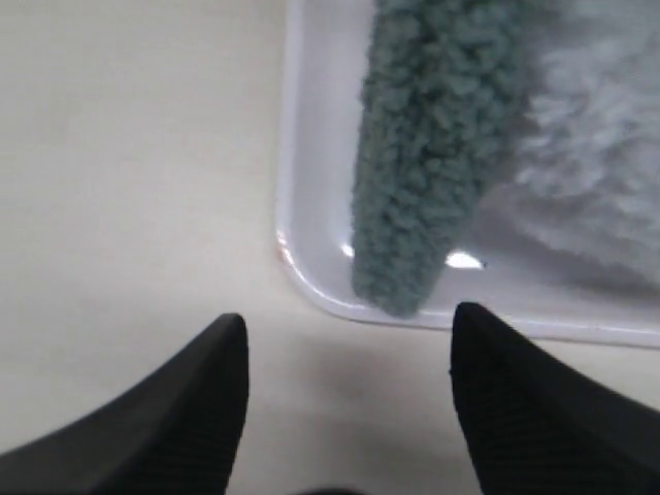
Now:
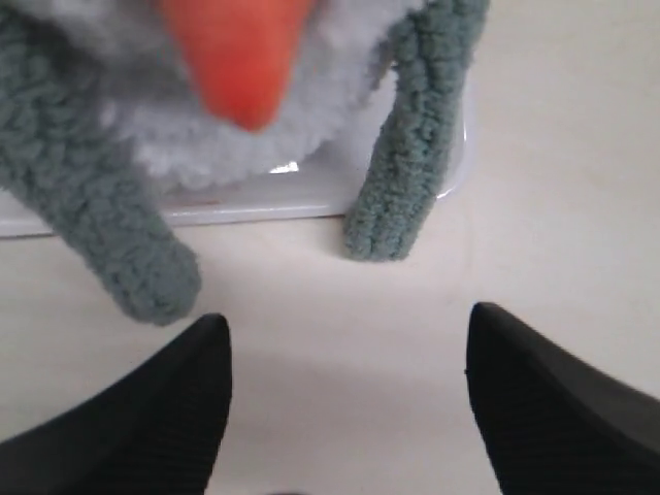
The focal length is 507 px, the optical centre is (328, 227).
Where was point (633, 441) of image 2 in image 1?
on the gripper
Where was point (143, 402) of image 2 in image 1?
on the gripper
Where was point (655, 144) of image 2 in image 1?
out of view
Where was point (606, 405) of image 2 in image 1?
on the gripper
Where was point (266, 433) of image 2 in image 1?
out of view
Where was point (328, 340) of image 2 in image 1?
out of view
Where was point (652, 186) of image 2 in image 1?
out of view
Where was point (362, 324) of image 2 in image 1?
out of view
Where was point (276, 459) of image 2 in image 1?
out of view
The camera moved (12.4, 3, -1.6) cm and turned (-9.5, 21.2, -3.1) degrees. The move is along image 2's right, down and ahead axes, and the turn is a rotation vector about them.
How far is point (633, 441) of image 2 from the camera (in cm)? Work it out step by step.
Match in image 1: it moves with the camera, so can't triangulate
Depth ≈ 6.1 cm
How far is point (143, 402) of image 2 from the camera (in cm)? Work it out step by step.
Match in image 1: it moves with the camera, so can't triangulate
Depth ≈ 7.7 cm
